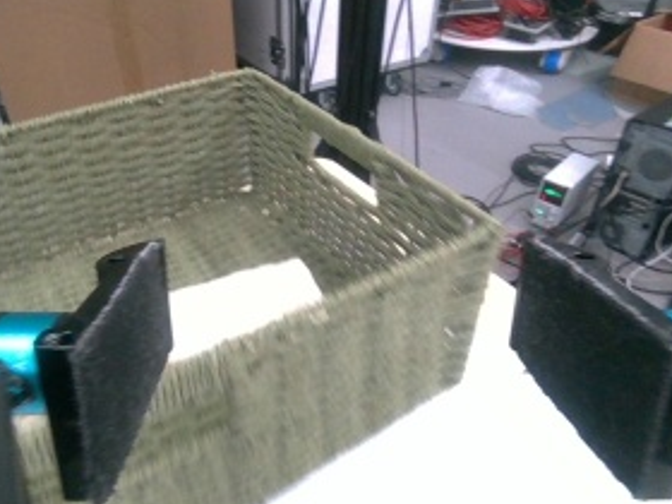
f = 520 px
Find the basket. Give the pixel, then the depth in centimetres.
=> (320, 363), 23.2 centimetres
I'd like the distance from the camera to the spot at pixel (594, 99). Use a full sentence.
=> The spot at pixel (594, 99) lies at roughly 233.3 centimetres from the camera.
